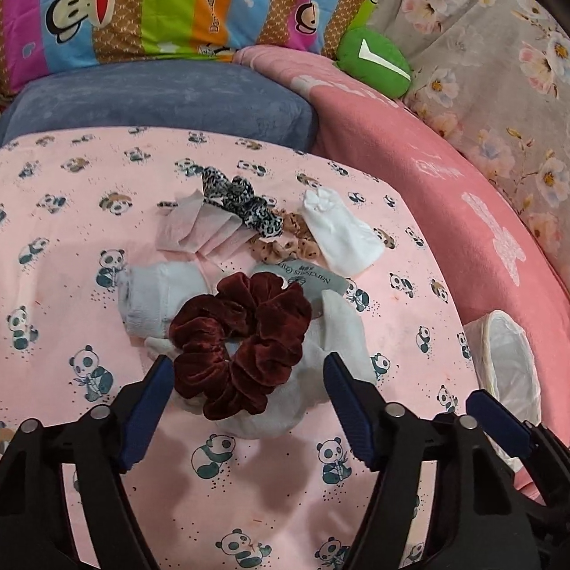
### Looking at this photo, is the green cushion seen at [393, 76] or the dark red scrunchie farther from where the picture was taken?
the green cushion

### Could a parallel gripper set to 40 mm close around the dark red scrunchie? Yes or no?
no

